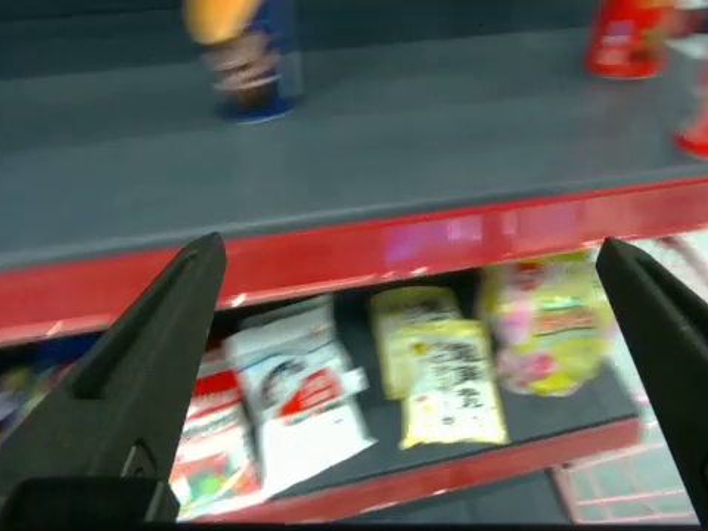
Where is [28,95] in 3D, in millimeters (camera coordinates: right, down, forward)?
(-306, -161, 473)

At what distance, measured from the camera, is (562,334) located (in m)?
0.597

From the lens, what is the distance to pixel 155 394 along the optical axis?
0.088 meters

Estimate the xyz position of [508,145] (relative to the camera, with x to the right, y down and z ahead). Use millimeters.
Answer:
(116, -90, 359)

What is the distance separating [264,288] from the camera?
29.9cm

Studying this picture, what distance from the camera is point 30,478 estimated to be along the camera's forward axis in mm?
66

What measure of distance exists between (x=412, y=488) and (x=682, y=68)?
560 mm

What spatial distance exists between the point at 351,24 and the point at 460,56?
0.391 feet

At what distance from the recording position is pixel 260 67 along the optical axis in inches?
14.68

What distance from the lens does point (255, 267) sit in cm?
29.6

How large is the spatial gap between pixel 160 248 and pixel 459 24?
41.5 cm

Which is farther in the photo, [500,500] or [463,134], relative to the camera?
[500,500]

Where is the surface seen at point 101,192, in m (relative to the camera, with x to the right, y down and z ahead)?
(-0.173, -0.050, 0.341)

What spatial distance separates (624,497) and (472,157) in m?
0.914

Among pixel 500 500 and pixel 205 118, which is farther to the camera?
pixel 500 500

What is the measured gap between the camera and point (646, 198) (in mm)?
322

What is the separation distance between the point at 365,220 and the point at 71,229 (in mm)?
183

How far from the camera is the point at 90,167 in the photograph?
0.368m

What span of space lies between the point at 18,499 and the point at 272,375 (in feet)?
1.954

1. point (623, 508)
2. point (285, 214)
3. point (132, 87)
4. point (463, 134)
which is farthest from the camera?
point (623, 508)

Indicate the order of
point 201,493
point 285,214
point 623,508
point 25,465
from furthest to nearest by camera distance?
point 623,508, point 201,493, point 285,214, point 25,465

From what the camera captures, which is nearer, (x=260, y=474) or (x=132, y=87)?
(x=132, y=87)

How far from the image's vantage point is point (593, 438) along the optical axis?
0.633 m
